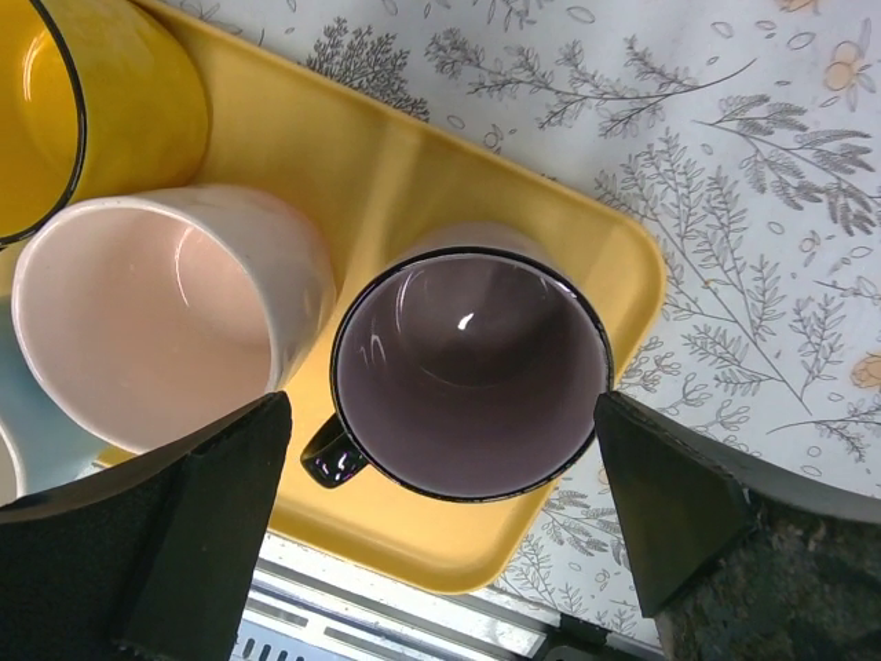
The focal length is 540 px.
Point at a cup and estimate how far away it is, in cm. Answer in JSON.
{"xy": [170, 306], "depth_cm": 23.1}
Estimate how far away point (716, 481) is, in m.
0.084
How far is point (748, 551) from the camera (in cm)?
7.5
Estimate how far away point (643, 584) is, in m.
0.116
